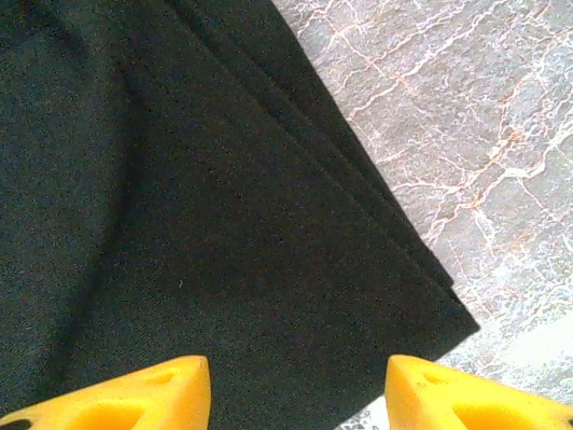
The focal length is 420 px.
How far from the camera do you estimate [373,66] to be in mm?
118

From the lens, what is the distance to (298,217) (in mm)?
118

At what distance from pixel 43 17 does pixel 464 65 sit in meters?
0.12

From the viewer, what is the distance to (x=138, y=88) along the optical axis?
114mm

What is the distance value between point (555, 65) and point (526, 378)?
95 millimetres

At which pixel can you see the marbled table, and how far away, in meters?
(508, 124), 0.120 meters

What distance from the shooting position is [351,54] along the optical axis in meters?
0.12

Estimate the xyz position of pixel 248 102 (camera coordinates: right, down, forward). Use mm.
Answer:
(-10, -30, 114)

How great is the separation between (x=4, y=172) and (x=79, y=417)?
0.08m

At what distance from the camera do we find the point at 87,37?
0.361 ft

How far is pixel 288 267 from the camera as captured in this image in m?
0.12

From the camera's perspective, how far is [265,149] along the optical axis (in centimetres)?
11.6

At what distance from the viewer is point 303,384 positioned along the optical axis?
123 mm

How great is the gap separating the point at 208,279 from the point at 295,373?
0.123 feet

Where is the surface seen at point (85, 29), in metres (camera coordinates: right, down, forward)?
(-0.052, -0.048, 0.110)
